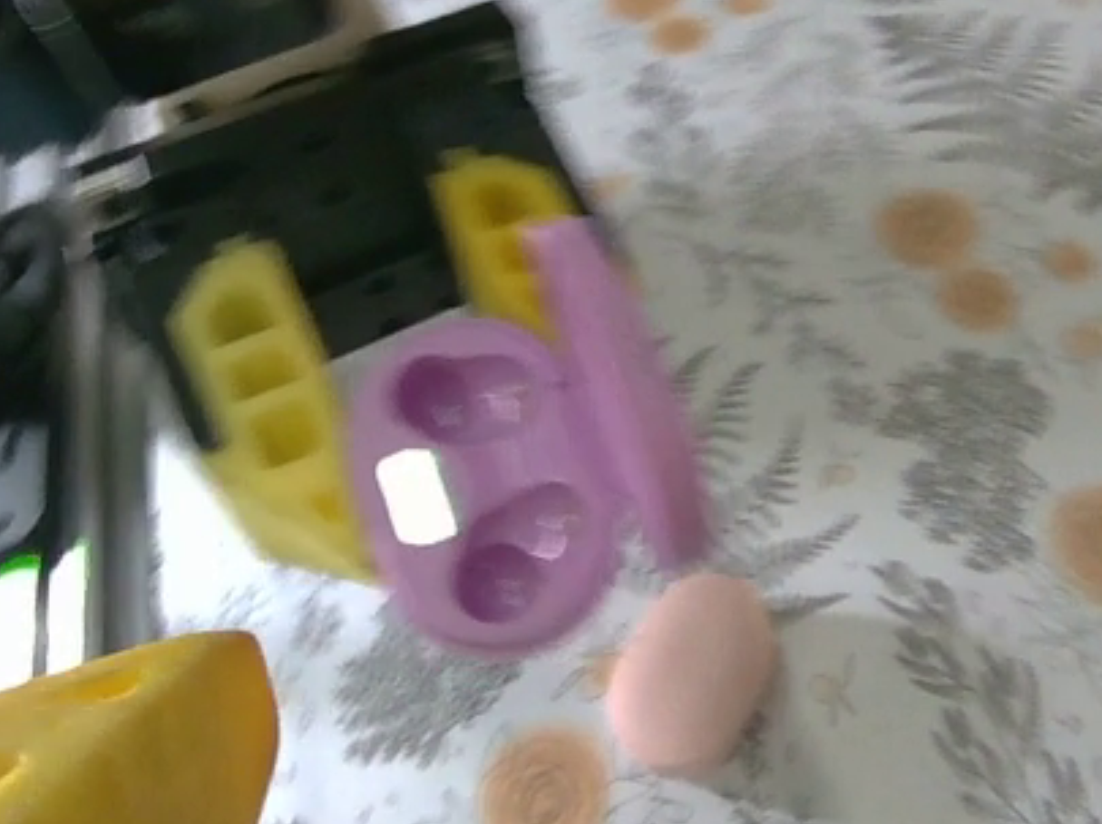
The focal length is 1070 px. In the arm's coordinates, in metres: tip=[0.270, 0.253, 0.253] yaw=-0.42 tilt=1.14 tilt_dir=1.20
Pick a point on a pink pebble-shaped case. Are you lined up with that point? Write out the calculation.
Pink pebble-shaped case: at (695, 667)
Spot straight below the gripper: below the picture
Error right in the picture ≈ -0.032 m
Error up in the picture ≈ 0.079 m
Picture right, in the arm's axes = (cos(yaw), sin(yaw)) = (cos(-0.42), sin(-0.42)) = (0.913, -0.408)
Picture up, in the arm's axes = (-sin(yaw), cos(yaw)) = (0.408, 0.913)
Move = error right × picture right + error up × picture up = -0.032 × (0.913, -0.408) + 0.079 × (0.408, 0.913) = (0.003, 0.085) m
New position = tip + move = (0.270, 0.253) + (0.003, 0.085) = (0.273, 0.338) m
Length of the move = √(0.003² + 0.085²) = 0.085 m
Lined up (within 0.02 m)? 0.085 ≥ 0.02, so no
